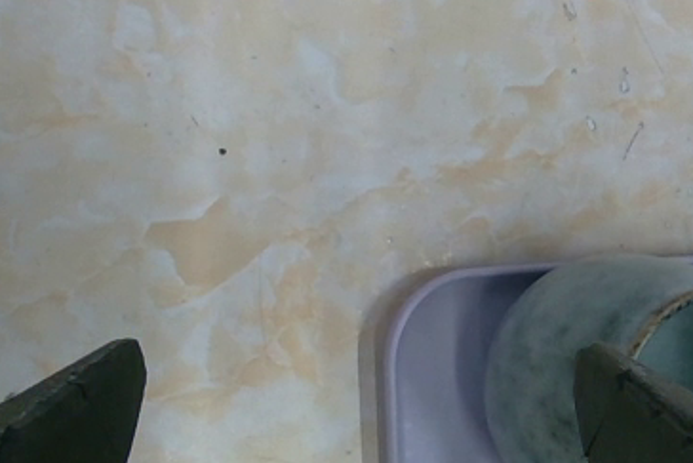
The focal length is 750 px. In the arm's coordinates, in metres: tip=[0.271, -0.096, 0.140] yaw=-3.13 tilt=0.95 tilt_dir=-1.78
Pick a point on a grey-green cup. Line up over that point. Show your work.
Grey-green cup: pixel (535, 382)
Spot straight below the gripper: (263, 334)
Error right in the picture ≈ 0.079 m
Error up in the picture ≈ -0.014 m
Picture right, in the arm's axes = (cos(yaw), sin(yaw)) = (cos(-3.13), sin(-3.13)) = (-1.000, -0.012)
Picture up, in the arm's axes = (-sin(yaw), cos(yaw)) = (0.012, -1.000)
Move = error right × picture right + error up × picture up = 0.079 × (-1.000, -0.012) + (-0.014) × (0.012, -1.000) = (-0.079, 0.013) m
New position = tip + move = (0.271, -0.096) + (-0.079, 0.013) = (0.192, -0.083) m
Length of the move = √((-0.079)² + 0.013²) = 0.080 m
Lined up to begin with (within 0.02 m)? 0.080 ≥ 0.02, so no
